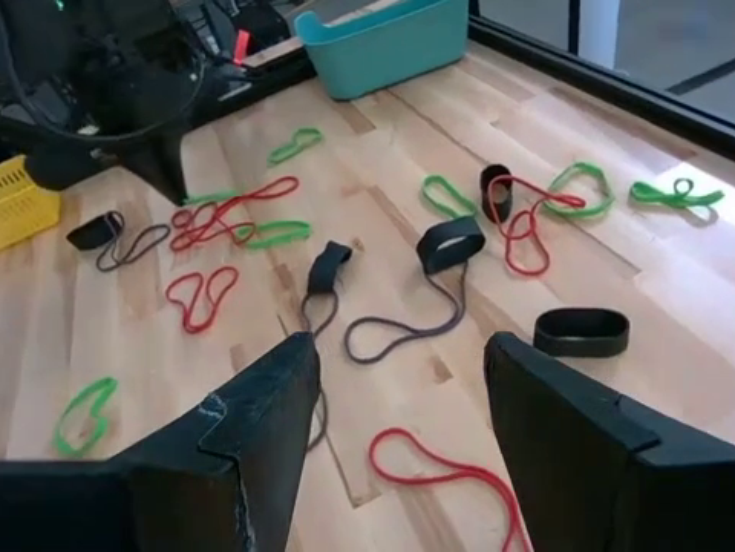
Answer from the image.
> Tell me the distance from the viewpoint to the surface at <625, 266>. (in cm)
About 33.4 cm
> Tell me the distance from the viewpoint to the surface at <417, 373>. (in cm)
About 32.0 cm
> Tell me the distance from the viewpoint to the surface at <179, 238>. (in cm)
About 49.1 cm
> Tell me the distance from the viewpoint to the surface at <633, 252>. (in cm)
About 34.1 cm
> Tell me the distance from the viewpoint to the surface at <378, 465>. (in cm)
About 28.4 cm
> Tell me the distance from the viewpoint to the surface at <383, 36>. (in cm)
About 54.9 cm
